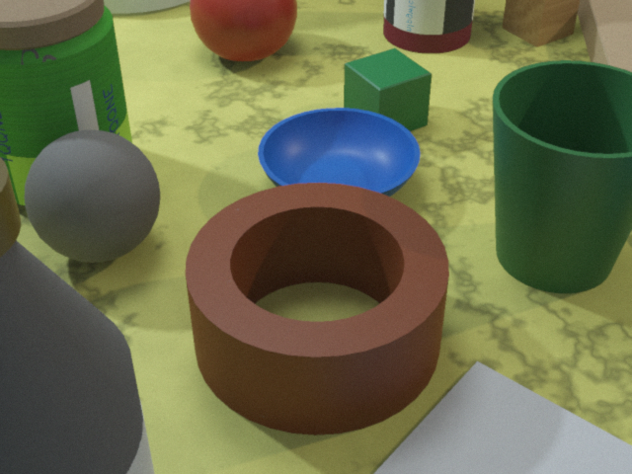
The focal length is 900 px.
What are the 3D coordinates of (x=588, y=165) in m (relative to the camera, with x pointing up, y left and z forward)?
(0.030, -0.116, 0.383)

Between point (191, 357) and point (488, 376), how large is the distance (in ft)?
0.441

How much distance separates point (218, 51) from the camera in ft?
1.995

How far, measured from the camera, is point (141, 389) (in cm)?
39.9

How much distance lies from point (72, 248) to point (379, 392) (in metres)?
0.167

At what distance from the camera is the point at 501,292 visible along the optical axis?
1.467 ft

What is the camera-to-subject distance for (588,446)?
14.53 inches

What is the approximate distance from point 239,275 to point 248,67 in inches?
9.75

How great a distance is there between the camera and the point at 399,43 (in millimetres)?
642

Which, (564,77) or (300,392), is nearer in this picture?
(300,392)

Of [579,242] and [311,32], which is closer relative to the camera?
[579,242]

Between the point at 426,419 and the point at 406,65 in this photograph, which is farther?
the point at 406,65

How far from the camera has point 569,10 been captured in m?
0.643

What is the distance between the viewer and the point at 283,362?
0.354m

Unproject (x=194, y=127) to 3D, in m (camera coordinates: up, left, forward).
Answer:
(0.068, 0.076, 0.564)

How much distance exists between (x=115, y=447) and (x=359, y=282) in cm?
24.2

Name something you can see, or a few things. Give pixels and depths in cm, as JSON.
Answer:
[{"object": "block", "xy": [389, 88], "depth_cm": 52.9}]

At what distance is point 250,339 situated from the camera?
14.04 inches
